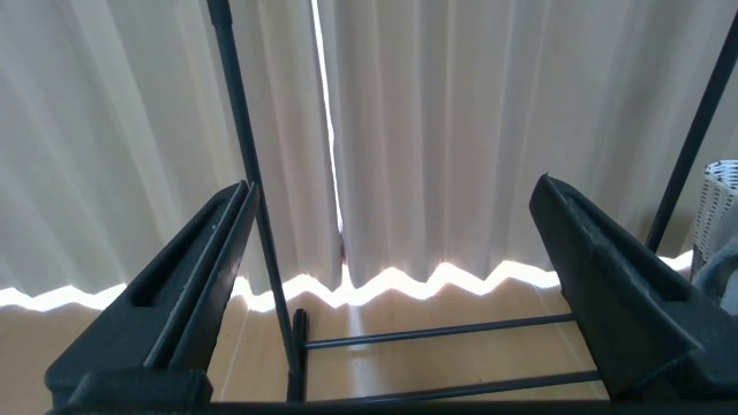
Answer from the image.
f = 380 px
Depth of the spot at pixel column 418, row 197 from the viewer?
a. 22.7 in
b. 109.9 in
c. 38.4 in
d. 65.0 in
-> c.
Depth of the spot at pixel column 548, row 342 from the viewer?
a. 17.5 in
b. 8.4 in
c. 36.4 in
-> c.
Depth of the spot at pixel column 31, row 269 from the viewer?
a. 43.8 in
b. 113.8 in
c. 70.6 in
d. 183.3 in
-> a.
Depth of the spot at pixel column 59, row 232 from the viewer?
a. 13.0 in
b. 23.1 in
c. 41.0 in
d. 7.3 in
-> c.
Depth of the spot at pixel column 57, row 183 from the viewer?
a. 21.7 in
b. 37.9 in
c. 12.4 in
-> b.
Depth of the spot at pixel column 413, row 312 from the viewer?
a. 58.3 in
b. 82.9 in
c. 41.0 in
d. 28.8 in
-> c.
